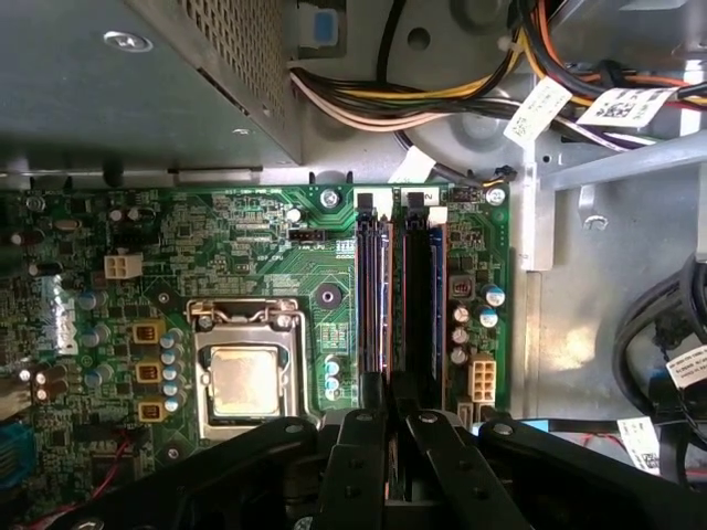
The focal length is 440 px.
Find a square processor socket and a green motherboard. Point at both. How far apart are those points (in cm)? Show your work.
Square processor socket: at (244, 370), depth ≈ 19.6 cm
Green motherboard: at (175, 317), depth ≈ 19.8 cm
Offset in the image plane ≈ 4.0 cm
Depth offset = 19.8 - 19.6 = 0.2 cm
Straight-line distance = √(offset in the image plane² + depth offset²) = √(4.0² + 0.2²) = 4.0 cm
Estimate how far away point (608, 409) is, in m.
0.22
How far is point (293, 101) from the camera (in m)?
0.18
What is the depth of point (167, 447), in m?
0.20
